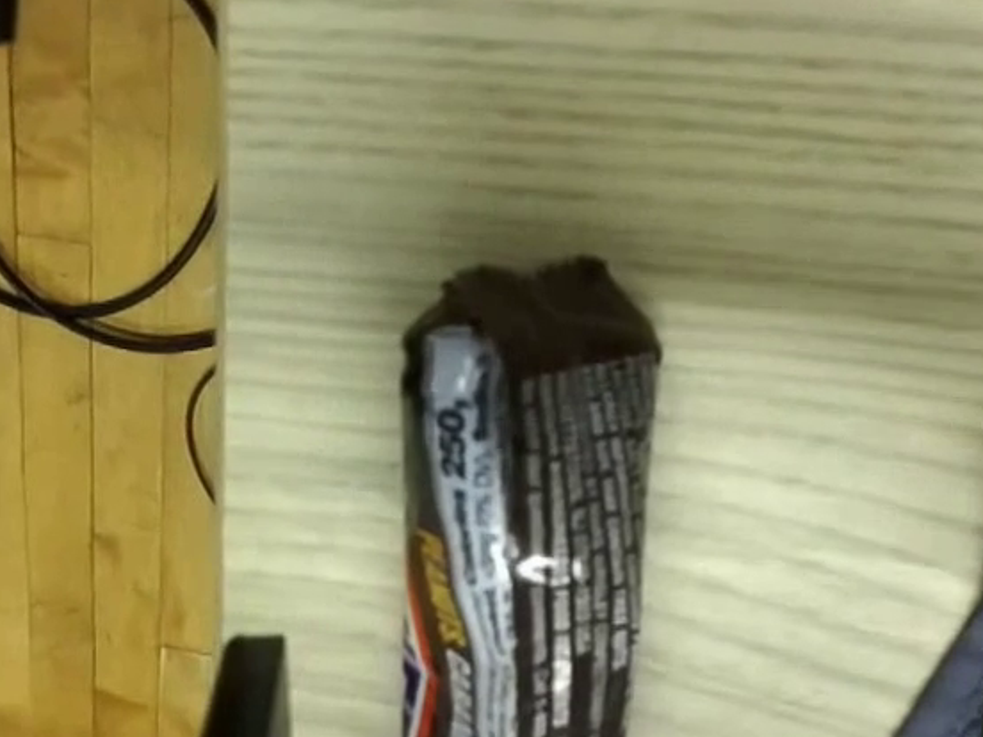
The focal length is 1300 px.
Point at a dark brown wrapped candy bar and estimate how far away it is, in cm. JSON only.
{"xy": [535, 531], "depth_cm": 16.0}
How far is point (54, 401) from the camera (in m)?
1.048
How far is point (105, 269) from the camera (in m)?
0.982
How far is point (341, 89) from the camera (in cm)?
17.1
